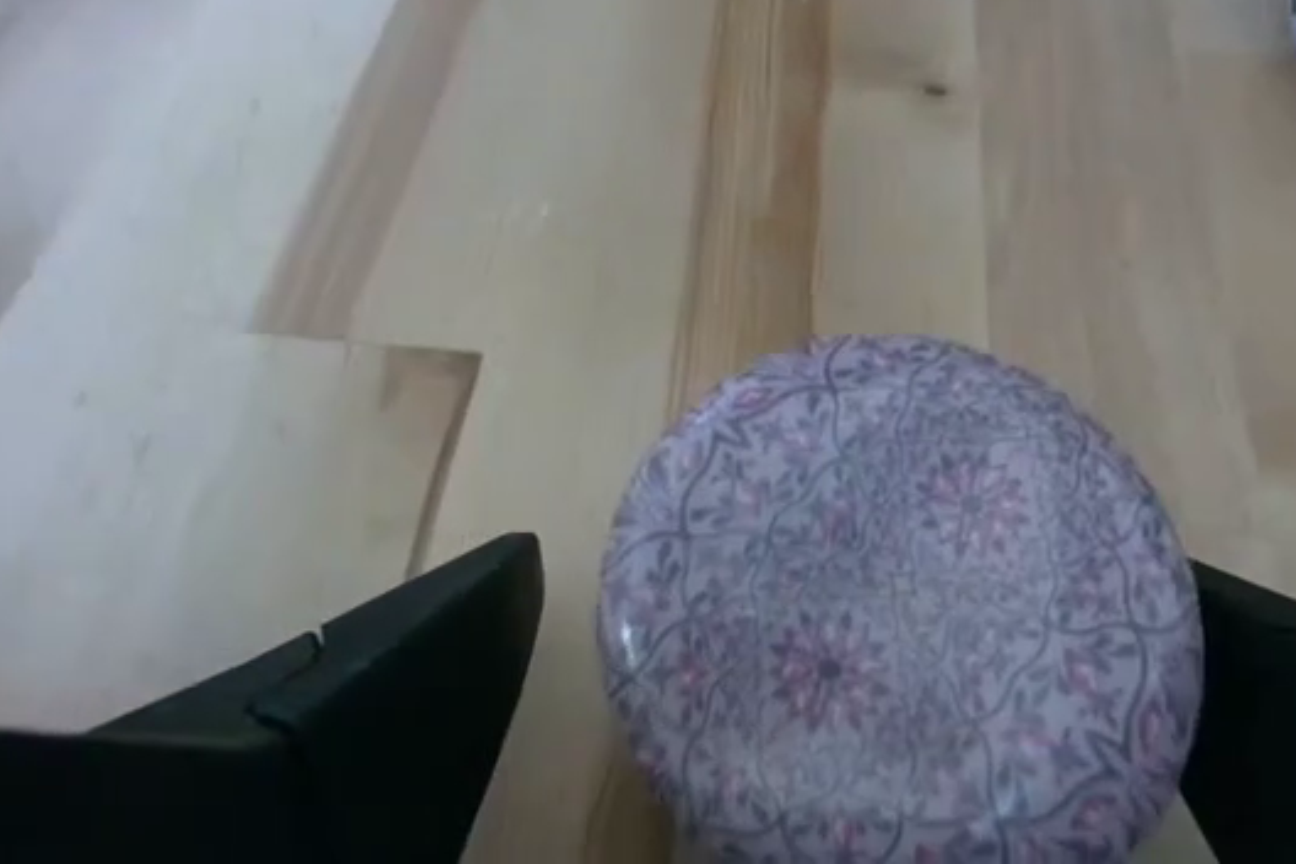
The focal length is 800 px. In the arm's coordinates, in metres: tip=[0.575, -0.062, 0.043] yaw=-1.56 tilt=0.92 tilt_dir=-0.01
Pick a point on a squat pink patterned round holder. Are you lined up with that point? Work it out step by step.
Squat pink patterned round holder: at (904, 607)
Going straight down, the gripper lands at: (823, 569)
Gap right in the image ≈ 0.004 m
Gap up in the image ≈ -0.016 m
Image right, in the arm's axes = (cos(yaw), sin(yaw)) = (cos(-1.56), sin(-1.56)) = (0.011, -1.000)
Image up, in the arm's axes = (-sin(yaw), cos(yaw)) = (1.000, 0.011)
Move = gap right × image right + gap up × image up = 0.004 × (0.011, -1.000) + (-0.016) × (1.000, 0.011) = (-0.016, -0.004) m
Goal = tip + move = (0.575, -0.062) + (-0.016, -0.004) = (0.559, -0.066) m
Distance to move = √((-0.016)² + (-0.004)²) = 0.016 m
Lined up (within 0.02 m)? 0.016 < 0.02, so yes
